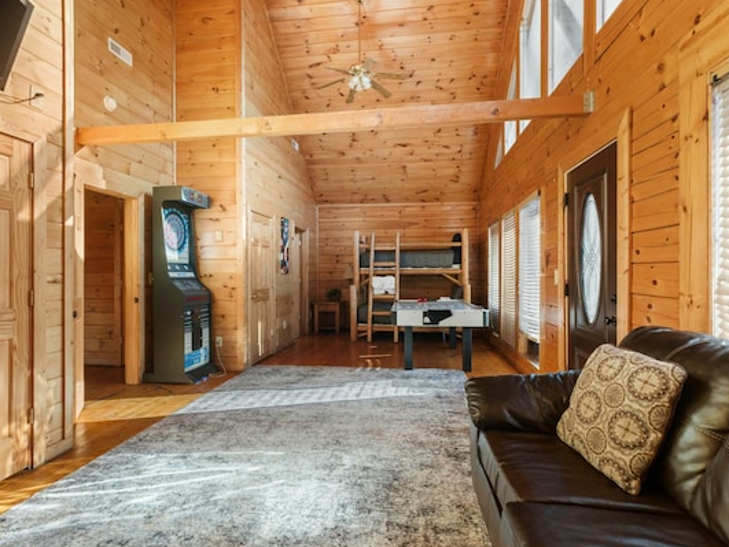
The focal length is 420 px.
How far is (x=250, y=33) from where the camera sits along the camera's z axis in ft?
17.3

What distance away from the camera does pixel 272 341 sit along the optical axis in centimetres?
613

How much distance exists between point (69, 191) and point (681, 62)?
3.65 m

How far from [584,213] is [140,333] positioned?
4447 millimetres

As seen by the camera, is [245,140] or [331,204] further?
[331,204]

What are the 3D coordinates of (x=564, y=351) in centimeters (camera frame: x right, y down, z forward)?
(170, 66, 361)

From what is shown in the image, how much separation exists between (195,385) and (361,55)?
5200 millimetres

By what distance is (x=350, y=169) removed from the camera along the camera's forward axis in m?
7.95

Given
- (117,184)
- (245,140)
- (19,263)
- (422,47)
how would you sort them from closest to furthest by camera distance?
1. (19,263)
2. (117,184)
3. (245,140)
4. (422,47)

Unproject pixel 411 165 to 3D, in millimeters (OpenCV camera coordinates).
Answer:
(859, -1996, 7827)

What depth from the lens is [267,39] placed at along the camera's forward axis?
5.93m

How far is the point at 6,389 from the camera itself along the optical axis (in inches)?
92.9

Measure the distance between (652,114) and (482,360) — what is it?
3.94m

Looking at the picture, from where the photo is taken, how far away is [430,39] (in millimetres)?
6157

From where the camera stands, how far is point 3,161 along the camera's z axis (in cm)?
236

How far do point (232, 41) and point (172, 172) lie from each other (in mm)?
1714

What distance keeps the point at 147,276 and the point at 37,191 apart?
2.16 m

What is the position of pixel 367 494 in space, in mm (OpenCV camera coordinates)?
(13, 1150, 2181)

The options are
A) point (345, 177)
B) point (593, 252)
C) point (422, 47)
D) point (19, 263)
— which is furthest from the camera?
point (345, 177)

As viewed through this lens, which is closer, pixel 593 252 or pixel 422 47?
pixel 593 252

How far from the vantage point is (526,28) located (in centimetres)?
532

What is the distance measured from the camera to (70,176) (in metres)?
2.85

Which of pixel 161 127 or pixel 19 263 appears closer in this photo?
pixel 19 263
